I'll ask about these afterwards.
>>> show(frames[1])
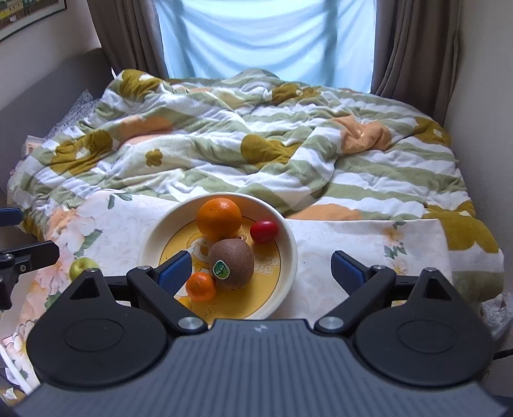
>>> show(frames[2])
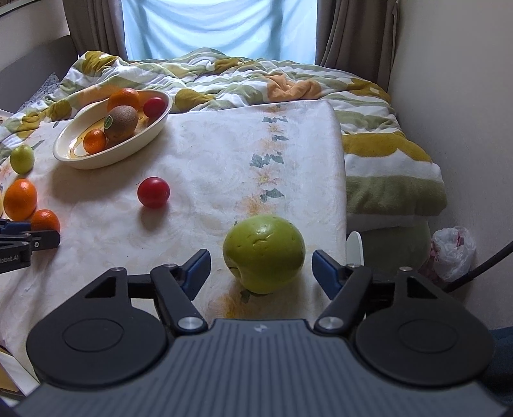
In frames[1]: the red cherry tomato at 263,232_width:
3.7 cm.
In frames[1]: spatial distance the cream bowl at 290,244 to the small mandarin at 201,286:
11.4 cm.
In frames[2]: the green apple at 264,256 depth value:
12.2 cm.
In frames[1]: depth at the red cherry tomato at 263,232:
29.5 cm.
